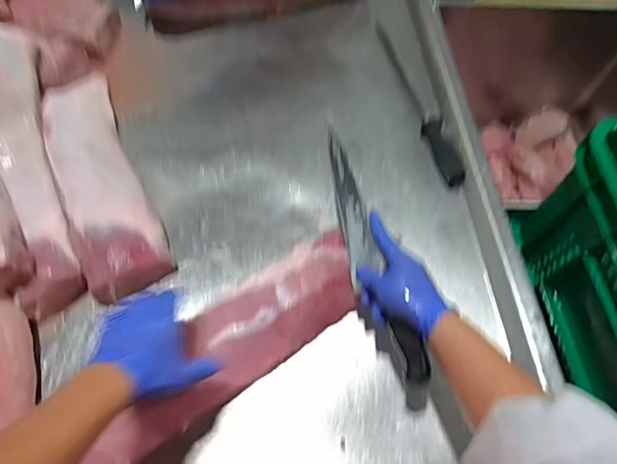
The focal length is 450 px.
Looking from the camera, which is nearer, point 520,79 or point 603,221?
point 603,221

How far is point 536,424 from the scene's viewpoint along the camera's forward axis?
1.208ft

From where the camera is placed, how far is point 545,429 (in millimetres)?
363

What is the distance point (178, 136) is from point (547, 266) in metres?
0.635

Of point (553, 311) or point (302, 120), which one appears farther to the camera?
point (302, 120)

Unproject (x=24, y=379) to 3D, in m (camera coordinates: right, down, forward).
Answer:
(-0.358, 0.185, 0.571)

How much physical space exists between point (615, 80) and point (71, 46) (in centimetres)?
140.9

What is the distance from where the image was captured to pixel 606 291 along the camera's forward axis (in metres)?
0.552

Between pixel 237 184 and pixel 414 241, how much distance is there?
299 millimetres

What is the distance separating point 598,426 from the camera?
1.184 ft

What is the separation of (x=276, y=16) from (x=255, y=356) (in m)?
0.708

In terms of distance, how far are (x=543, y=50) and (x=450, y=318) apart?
1292 millimetres

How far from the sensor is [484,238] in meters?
0.678

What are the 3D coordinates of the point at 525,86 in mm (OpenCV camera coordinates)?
(731, -488, 1529)

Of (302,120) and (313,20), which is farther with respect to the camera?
(313,20)

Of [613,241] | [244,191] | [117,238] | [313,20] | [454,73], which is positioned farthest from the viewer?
[313,20]

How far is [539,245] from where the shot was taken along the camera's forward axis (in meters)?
0.706

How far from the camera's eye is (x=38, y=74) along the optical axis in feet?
2.478

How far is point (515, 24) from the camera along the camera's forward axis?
4.701ft

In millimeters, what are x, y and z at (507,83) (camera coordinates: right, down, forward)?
(685, -509, 1562)

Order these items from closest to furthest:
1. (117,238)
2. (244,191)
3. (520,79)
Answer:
(117,238) < (244,191) < (520,79)

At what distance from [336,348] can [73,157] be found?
50.2 cm

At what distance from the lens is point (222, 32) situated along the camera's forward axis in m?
0.942
